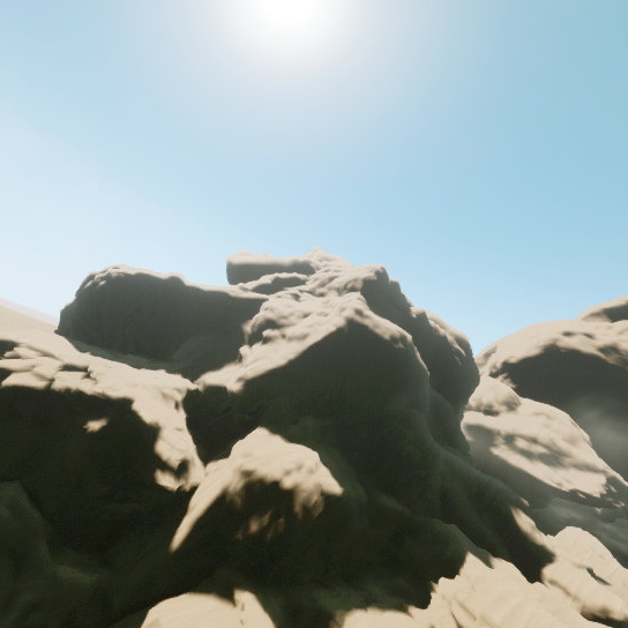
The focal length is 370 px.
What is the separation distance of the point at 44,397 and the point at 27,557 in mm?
11544

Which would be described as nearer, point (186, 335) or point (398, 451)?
point (398, 451)

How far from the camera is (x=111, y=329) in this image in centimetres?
4841

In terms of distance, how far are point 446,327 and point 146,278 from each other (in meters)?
53.5

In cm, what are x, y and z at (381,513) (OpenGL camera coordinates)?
(557, -1673, -3237)

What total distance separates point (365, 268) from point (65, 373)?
42.1 metres

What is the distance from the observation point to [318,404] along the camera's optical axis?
3975cm

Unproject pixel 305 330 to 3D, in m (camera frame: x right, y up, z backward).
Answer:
(-1.11, -1.92, -42.66)

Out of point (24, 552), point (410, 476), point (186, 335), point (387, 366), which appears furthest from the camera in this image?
point (186, 335)

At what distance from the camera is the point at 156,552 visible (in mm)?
24433

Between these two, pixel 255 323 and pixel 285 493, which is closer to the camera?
pixel 285 493

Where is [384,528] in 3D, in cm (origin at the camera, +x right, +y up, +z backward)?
(576, -1768, -3190)

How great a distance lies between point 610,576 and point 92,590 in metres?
63.9

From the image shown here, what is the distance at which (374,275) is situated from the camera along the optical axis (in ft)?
184

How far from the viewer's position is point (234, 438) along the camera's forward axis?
35323 mm

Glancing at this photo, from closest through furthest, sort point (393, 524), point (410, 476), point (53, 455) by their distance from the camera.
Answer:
1. point (53, 455)
2. point (393, 524)
3. point (410, 476)

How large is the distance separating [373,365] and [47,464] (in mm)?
30782

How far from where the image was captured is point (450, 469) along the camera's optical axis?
147 feet

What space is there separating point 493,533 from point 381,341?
907 inches

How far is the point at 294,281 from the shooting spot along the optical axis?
197ft

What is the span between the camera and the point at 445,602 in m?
23.8

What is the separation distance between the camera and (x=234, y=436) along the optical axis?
116 ft

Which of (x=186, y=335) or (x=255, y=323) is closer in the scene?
(x=255, y=323)
